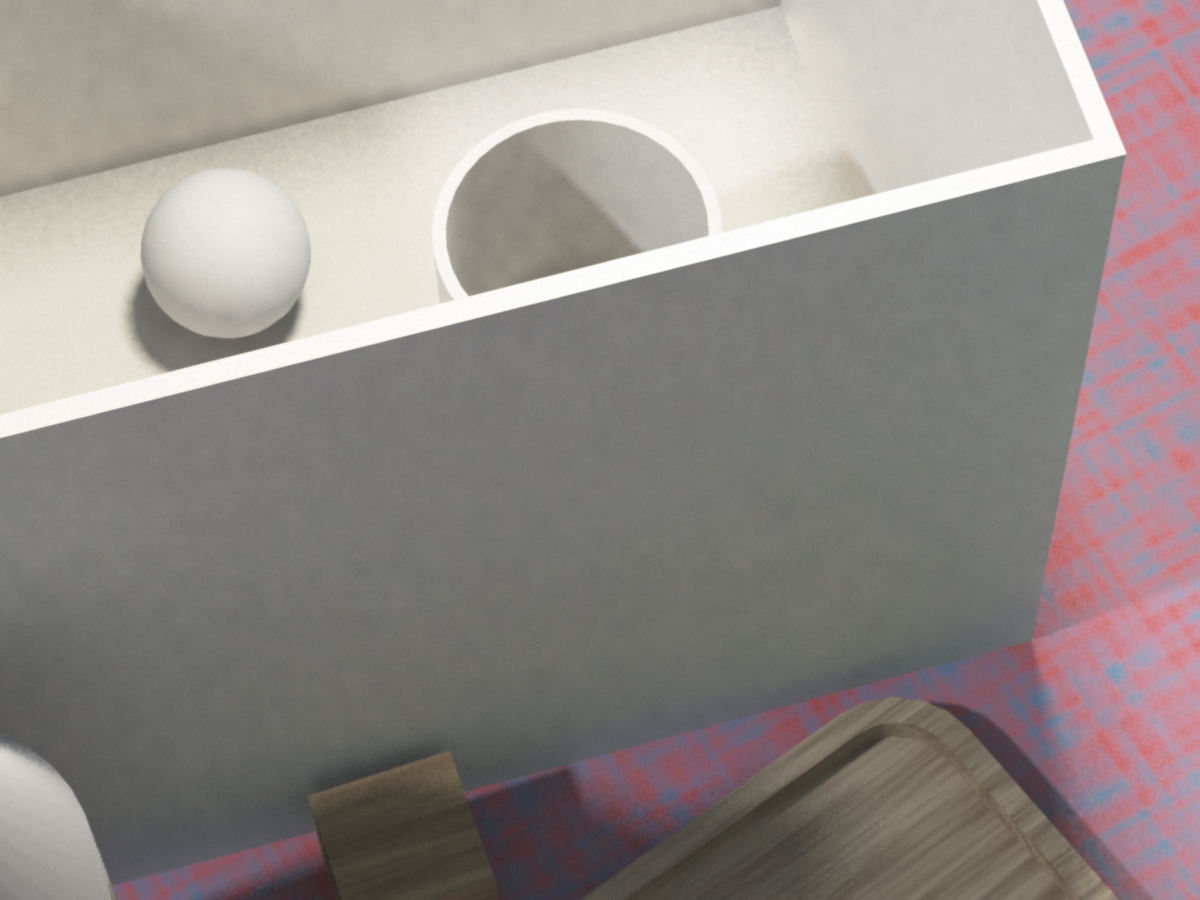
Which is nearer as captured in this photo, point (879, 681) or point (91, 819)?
point (91, 819)

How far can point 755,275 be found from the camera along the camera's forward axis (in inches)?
28.08

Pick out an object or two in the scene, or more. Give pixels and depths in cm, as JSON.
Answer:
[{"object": "ball", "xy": [225, 252], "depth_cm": 91.3}]

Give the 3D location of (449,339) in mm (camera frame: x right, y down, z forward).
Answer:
(-29, -21, 702)

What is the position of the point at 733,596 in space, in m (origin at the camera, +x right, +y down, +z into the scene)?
(0.030, 0.033, 0.836)

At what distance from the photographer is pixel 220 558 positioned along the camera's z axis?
0.753 metres

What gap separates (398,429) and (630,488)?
2.70 inches

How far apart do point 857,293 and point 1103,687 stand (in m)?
0.204

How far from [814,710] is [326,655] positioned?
14.7cm

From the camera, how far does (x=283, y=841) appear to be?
88.5 cm

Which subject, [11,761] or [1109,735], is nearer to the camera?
[11,761]

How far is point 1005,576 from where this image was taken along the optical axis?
86.8 cm

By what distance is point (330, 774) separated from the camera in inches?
33.85

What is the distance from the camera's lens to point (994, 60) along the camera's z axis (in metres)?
0.776

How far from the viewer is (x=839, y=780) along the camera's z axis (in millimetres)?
886

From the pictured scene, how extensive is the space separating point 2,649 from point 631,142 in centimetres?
21.4

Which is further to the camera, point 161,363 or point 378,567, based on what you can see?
point 161,363

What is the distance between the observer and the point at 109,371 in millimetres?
944
